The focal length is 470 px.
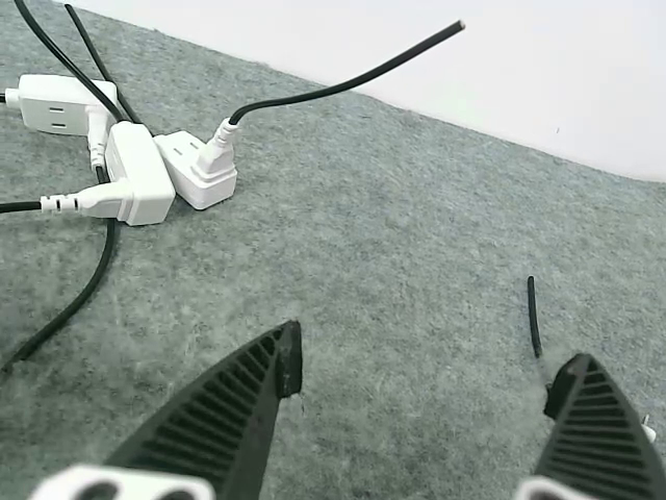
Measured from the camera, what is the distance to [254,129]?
32.1 cm

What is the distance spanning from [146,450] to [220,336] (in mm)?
139

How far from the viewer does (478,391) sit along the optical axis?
0.783 ft

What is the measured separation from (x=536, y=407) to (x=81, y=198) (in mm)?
243

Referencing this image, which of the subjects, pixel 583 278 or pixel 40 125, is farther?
pixel 583 278

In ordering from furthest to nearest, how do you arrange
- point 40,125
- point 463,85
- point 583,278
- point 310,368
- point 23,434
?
point 463,85 → point 583,278 → point 40,125 → point 310,368 → point 23,434

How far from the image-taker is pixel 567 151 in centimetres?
46.7

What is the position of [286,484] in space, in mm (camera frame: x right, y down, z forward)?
(-17, 93, 186)

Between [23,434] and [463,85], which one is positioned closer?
[23,434]

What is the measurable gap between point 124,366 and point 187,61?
0.796 feet

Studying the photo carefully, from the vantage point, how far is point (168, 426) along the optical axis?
8.7 cm

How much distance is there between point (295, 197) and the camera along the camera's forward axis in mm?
289

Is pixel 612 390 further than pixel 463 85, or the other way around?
pixel 463 85

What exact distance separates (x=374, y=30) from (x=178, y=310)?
0.309 m

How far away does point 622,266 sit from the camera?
344 mm

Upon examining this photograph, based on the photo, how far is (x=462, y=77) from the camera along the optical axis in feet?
1.424

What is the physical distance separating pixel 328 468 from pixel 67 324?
127mm

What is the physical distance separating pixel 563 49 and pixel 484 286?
253 mm

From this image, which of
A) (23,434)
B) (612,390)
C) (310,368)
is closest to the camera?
(612,390)

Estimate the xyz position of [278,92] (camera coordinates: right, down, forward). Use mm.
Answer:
(-39, -116, 357)

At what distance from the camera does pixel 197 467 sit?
0.081 meters

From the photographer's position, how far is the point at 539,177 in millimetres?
381

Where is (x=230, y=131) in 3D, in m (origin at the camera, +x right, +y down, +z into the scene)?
(-0.049, -0.057, 0.234)
